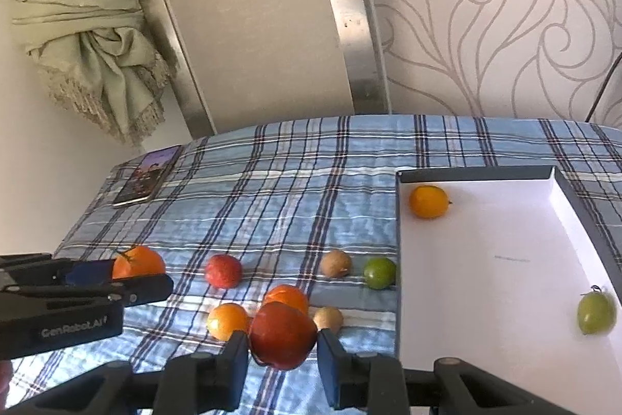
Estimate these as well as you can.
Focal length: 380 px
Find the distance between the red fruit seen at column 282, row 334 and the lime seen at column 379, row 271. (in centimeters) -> 18
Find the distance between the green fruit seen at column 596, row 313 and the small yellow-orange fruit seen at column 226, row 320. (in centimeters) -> 28
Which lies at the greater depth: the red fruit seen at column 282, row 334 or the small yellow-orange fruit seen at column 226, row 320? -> small yellow-orange fruit
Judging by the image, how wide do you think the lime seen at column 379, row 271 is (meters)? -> 0.03
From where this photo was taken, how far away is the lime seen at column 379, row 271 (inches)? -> 12
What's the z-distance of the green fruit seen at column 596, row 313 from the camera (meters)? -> 0.20
